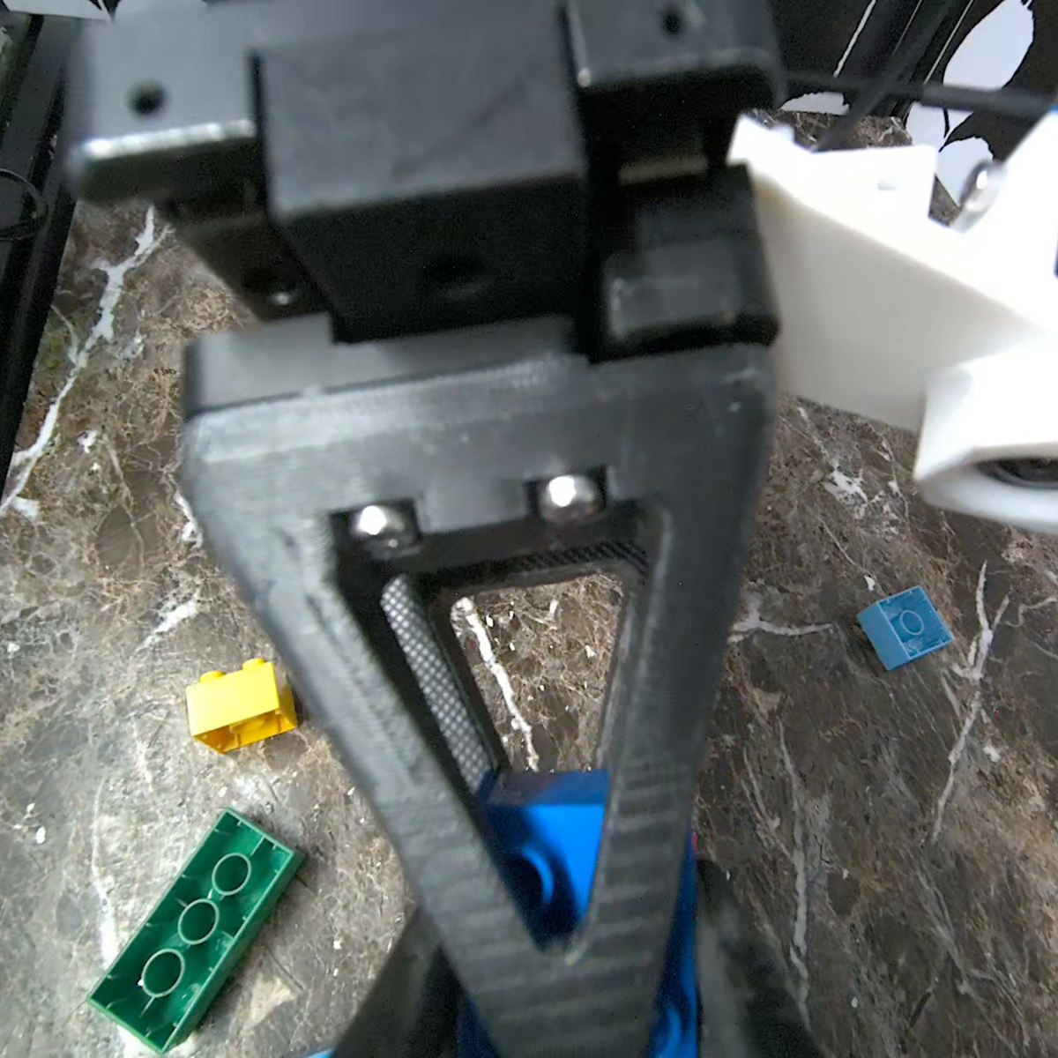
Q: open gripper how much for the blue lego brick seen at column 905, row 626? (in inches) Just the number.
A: 1.5
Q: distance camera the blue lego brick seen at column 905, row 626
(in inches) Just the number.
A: 12.4
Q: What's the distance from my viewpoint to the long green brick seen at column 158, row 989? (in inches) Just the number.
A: 7.9
